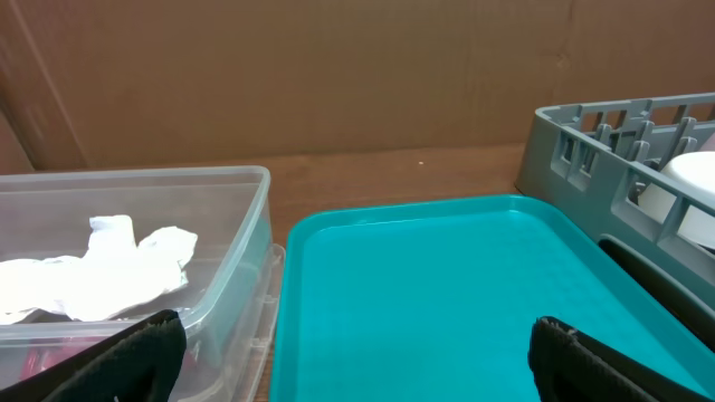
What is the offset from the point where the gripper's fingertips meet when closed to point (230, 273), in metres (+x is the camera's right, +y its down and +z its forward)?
(-0.074, 0.008, 0.117)

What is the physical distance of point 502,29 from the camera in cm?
52.4

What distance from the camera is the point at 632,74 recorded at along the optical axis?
0.56m

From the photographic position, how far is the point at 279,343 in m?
0.27

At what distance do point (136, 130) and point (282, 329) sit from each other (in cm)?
47.1

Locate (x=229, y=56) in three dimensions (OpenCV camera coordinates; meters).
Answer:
(-0.189, -0.213, 0.528)

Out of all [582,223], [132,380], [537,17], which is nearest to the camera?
[132,380]

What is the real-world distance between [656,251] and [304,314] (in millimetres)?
294

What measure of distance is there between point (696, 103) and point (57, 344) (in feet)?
2.21

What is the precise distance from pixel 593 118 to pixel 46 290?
24.15 inches

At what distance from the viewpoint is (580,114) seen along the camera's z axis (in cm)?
44.9

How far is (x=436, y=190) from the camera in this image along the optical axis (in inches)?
19.40

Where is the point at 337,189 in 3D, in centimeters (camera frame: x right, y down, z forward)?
(-2.9, -1.8, 50.6)

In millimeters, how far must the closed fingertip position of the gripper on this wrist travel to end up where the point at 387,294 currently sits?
241

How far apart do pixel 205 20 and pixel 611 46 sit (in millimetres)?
599

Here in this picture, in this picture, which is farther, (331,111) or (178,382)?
(331,111)

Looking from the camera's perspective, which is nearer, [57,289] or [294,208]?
[57,289]

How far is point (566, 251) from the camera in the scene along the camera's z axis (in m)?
0.36

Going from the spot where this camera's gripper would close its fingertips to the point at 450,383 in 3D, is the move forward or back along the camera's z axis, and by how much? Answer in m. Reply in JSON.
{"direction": "forward", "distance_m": 0.157}

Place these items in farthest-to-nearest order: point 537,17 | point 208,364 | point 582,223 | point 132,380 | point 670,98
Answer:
point 537,17, point 670,98, point 582,223, point 208,364, point 132,380

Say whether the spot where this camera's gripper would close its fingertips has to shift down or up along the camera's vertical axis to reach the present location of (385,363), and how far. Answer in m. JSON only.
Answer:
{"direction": "down", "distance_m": 0.086}

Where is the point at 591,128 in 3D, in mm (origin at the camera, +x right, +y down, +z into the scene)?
(303, -95, 468)

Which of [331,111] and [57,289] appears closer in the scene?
[57,289]

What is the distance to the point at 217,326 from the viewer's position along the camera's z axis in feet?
0.71

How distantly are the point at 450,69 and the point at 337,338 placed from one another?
0.43m

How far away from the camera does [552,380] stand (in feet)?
0.28

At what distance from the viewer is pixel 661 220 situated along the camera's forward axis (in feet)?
0.98
